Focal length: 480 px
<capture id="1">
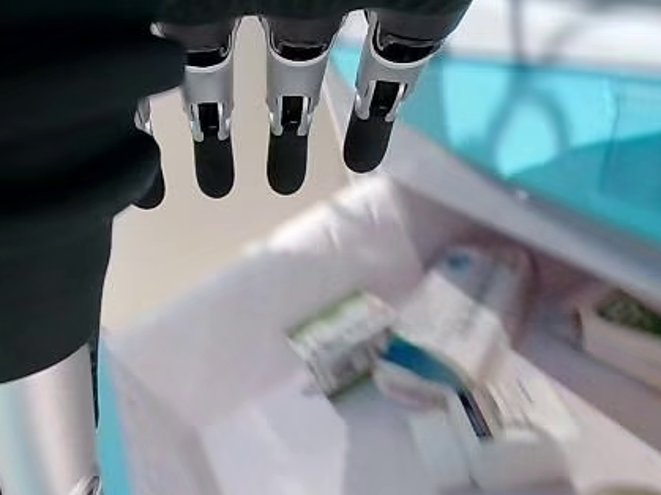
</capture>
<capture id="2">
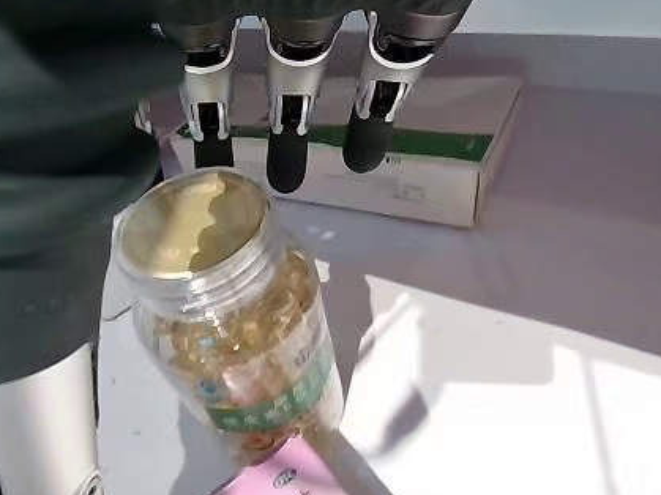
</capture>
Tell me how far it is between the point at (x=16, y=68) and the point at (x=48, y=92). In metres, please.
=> 0.003 m
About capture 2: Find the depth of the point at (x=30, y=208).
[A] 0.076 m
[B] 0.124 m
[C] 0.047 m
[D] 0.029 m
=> C
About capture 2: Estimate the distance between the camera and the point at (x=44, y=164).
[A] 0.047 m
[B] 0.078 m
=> A
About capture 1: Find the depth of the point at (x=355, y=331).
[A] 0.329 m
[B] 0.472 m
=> A
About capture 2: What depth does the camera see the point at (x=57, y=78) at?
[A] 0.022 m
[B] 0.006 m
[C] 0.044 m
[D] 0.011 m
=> C
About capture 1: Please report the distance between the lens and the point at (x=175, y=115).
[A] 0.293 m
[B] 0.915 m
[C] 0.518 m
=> C
